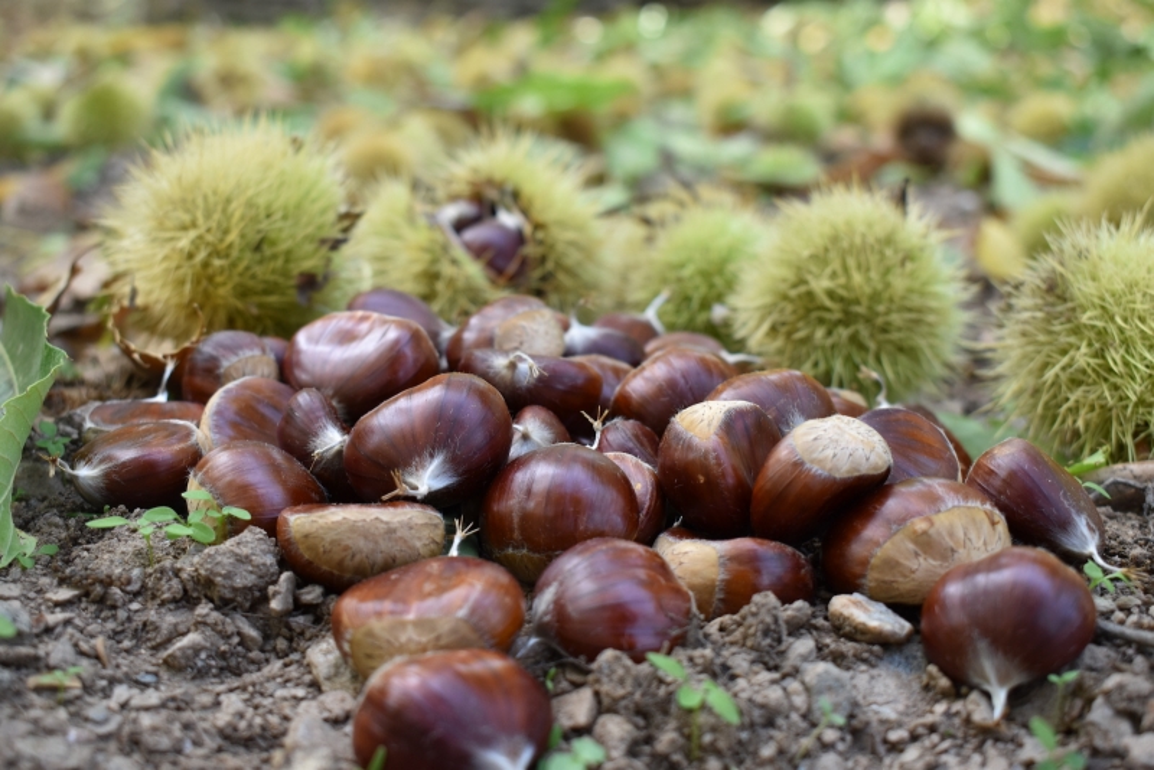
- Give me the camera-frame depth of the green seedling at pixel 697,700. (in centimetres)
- 21.8 cm
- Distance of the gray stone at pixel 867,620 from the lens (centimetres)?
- 24.3 cm
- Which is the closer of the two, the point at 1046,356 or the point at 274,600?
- the point at 274,600
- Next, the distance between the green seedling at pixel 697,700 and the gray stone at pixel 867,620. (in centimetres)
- 4.2 cm
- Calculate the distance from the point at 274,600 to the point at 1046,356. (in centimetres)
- 18.5 cm
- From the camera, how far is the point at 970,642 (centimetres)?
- 22.6 cm
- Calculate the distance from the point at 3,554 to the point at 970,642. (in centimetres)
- 17.8 cm
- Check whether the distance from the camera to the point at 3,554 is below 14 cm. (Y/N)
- N
